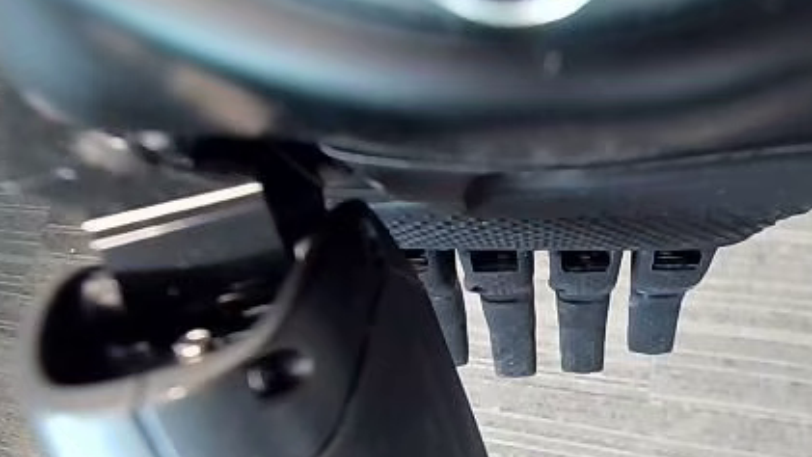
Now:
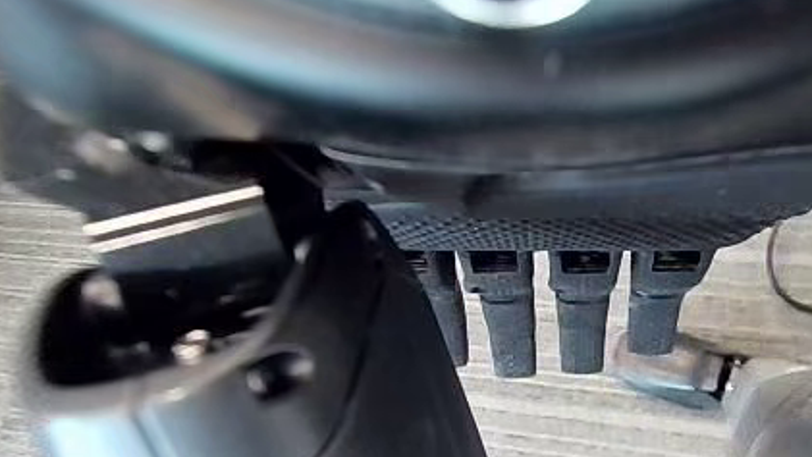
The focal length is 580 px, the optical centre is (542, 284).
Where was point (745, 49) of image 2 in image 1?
on the gripper
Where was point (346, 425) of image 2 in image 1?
on the gripper
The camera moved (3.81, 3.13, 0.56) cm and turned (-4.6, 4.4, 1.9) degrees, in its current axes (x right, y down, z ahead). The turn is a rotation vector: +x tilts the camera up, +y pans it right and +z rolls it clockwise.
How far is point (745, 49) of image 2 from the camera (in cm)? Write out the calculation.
Same point in image 1: it moves with the camera, so can't triangulate
Depth by eye ≈ 5.4 cm
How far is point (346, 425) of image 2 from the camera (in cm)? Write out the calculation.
Same point in image 1: it moves with the camera, so can't triangulate
Depth by eye ≈ 5.5 cm
